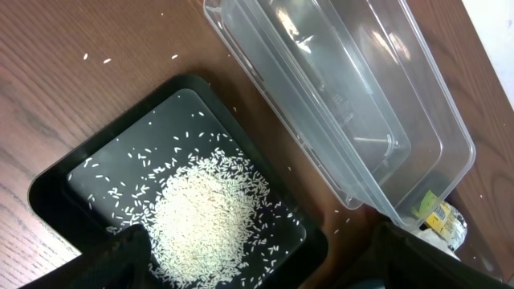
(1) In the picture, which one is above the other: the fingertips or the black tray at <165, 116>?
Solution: The black tray at <165, 116>.
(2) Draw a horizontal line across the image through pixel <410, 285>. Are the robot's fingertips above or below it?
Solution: Above.
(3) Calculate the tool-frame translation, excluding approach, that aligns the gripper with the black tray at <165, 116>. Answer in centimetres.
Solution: 10.1 cm left / 2.4 cm down.
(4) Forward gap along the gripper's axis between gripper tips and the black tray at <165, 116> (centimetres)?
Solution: 19.5 cm.
